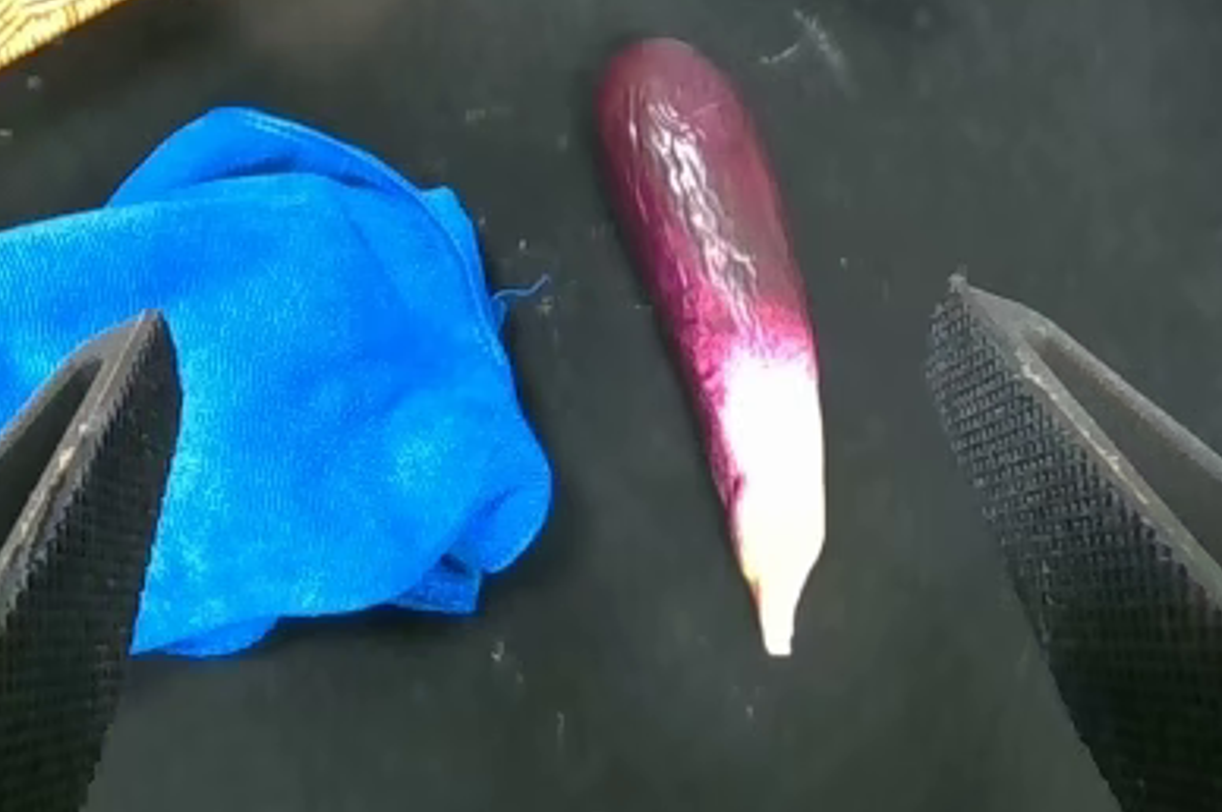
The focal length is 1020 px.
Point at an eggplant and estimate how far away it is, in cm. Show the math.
Pixel: (685, 152)
Endpoints: (641, 42), (819, 553)
Size in the image = sqrt((819 - 641)**2 + (553 - 42)**2) = 541 px
Actual size ~ 14.9 cm
Distance = focal length * actual size / size in the image = 1020 * 14.9 / 541 = 28.1 cm
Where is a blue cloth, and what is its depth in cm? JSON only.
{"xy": [360, 486], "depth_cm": 23.2}
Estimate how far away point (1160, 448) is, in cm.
8.9
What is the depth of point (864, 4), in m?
0.335
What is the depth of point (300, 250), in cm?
24.7
